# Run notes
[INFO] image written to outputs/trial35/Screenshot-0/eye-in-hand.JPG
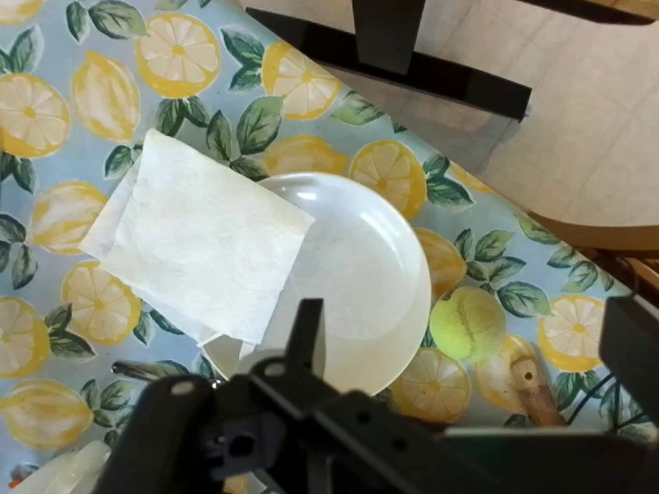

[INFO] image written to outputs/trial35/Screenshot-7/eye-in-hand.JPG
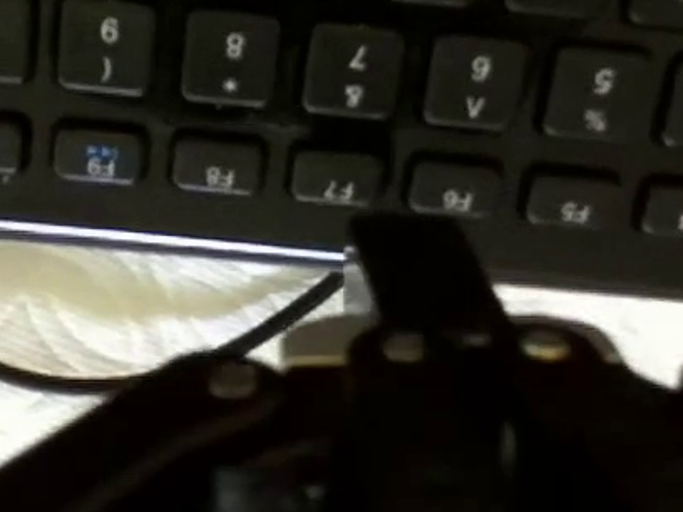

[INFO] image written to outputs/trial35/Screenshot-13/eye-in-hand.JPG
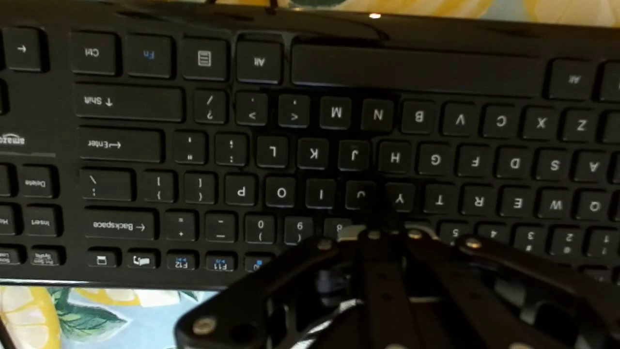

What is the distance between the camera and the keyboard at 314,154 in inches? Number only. 6.3
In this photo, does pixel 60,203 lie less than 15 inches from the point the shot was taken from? yes
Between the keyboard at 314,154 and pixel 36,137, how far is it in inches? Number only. 4.9
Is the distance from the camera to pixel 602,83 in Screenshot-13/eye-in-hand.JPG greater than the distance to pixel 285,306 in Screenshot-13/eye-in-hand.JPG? yes
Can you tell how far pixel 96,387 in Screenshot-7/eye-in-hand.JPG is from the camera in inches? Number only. 9.0
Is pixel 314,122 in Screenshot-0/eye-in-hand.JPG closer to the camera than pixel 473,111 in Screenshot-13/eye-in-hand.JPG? no
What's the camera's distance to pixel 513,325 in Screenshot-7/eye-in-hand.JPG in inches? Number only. 5.4
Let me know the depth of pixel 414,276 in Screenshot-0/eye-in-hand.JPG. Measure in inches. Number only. 18.5
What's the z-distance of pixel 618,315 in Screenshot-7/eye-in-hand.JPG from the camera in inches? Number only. 9.5
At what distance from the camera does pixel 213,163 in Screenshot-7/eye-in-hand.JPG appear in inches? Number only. 7.5
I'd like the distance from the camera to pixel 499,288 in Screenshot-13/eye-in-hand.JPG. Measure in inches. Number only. 4.6
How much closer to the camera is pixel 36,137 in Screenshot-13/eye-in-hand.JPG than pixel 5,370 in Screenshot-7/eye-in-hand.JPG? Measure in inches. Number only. 2.5
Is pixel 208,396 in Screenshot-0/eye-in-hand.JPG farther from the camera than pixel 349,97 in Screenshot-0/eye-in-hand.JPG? no
